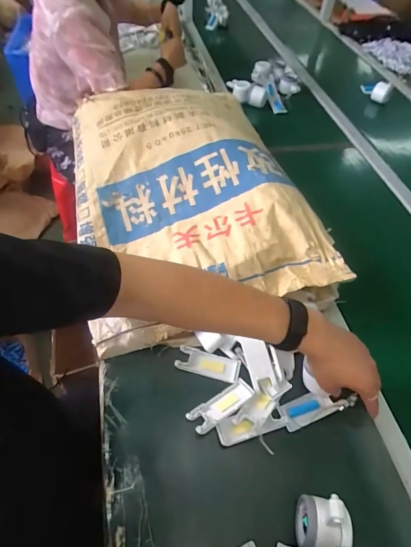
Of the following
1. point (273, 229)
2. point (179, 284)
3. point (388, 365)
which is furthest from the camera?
point (388, 365)

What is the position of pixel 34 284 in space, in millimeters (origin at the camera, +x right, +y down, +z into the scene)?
(-162, 11, 318)

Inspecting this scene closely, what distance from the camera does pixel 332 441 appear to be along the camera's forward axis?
498mm

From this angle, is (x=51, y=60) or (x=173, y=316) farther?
(x=51, y=60)

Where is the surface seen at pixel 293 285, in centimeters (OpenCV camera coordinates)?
(15.1, 2.0, 57.9)

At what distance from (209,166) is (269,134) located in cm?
67.0

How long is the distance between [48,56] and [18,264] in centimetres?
108.0

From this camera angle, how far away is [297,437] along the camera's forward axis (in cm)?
50.3

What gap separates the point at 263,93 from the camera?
1207mm

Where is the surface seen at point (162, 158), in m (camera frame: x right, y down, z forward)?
(-0.098, -0.264, 0.765)

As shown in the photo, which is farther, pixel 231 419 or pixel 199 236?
pixel 199 236

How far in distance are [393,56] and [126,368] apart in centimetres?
179.4

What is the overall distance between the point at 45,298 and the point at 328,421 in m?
0.440

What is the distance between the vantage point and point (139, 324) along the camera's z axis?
1.787 feet

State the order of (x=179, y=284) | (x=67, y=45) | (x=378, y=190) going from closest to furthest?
(x=179, y=284) < (x=378, y=190) < (x=67, y=45)

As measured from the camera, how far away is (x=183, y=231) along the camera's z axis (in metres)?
0.665

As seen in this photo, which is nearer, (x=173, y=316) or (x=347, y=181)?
(x=173, y=316)

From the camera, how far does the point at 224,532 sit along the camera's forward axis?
43.1 centimetres

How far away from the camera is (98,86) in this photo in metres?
1.069

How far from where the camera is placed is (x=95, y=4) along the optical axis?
1.086 meters

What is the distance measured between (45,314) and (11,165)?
2.145 metres

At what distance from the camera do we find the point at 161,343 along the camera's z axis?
584 mm

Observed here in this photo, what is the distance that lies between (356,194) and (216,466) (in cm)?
80.4
